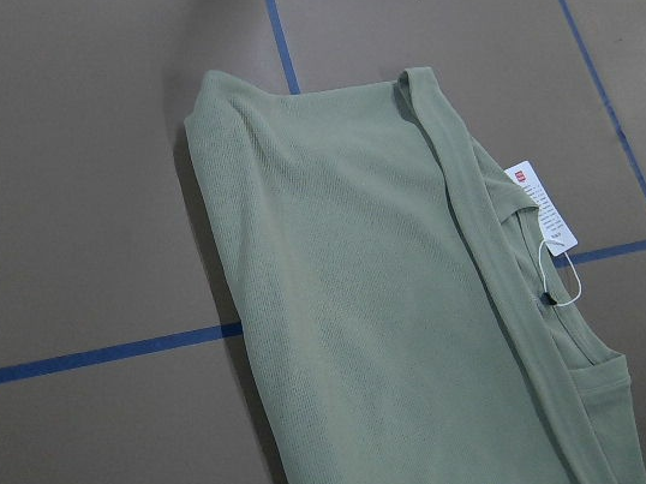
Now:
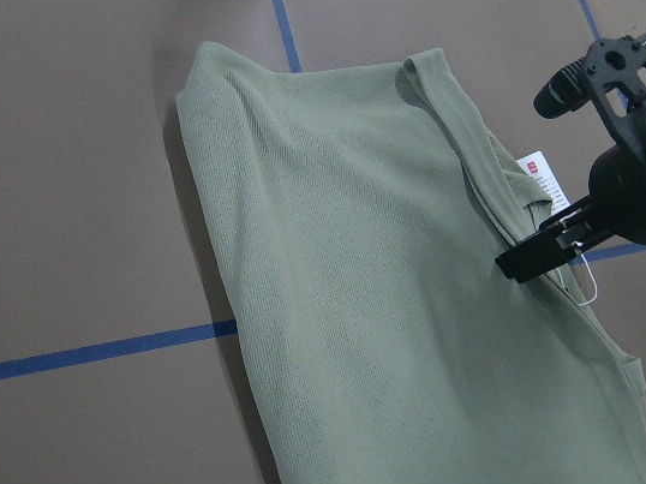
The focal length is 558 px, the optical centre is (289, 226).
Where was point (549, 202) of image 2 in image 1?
[536, 208]
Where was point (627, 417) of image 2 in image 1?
[611, 410]
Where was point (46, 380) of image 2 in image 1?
[72, 377]
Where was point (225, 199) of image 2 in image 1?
[230, 213]
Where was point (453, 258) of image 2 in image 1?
[443, 263]
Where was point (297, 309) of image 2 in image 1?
[297, 311]
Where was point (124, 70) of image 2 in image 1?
[137, 97]
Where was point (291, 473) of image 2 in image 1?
[292, 460]
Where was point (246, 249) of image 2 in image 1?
[250, 257]
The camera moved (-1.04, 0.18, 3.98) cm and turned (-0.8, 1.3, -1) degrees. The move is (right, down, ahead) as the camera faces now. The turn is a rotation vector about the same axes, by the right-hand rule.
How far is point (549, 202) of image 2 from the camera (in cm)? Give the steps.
Same point in image 1: (536, 208)
Lens distortion: small
Corrected for the turn = (536, 208) rotated by (0.8, -1.3, 1) degrees = (521, 205)
Shift in x = 521 - 549 = -28 px
Pixels from centre = 521 - 289 = 232 px
Depth = (focal length * move right - pixels from centre * move ahead) / shift = (558 * (-1.04) - 232 * 3.98) / (-28) = (-580.32 - 923.36) / (-28) = -1503.68 / (-28) = 53.7 cm
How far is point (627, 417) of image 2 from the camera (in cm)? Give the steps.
Same point in image 1: (611, 410)
Lens distortion: small
Corrected for the turn = (611, 410) rotated by (0.8, -1.3, 1) degrees = (590, 405)
Shift in x = 590 - 627 = -37 px
Pixels from centre = 590 - 289 = 301 px
Depth = (focal length * move right - pixels from centre * move ahead) / shift = (558 * (-1.04) - 301 * 3.98) / (-37) = (-580.32 - 1197.98) / (-37) = -1778.3 / (-37) = 48.1 cm
